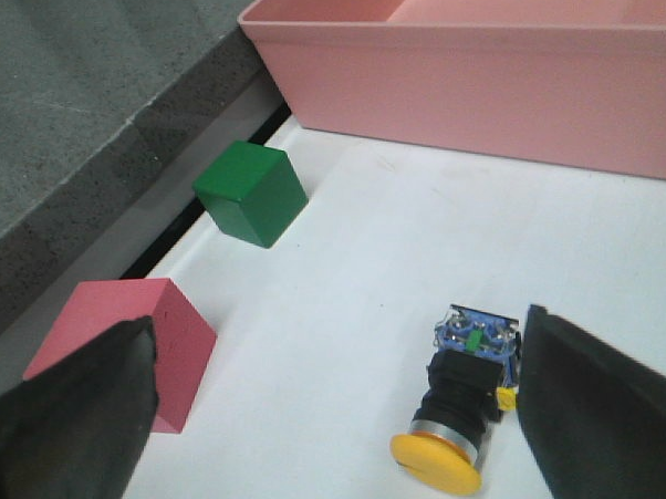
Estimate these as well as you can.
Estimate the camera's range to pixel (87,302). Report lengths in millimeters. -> Its depth is about 294 millimeters.
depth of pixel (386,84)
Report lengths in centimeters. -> Depth: 35.2 centimeters.
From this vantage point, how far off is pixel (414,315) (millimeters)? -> Approximately 300 millimeters.
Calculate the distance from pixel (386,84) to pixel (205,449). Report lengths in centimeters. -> It comes to 24.3 centimeters.
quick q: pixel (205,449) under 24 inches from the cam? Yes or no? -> Yes
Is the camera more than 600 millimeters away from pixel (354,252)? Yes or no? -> No
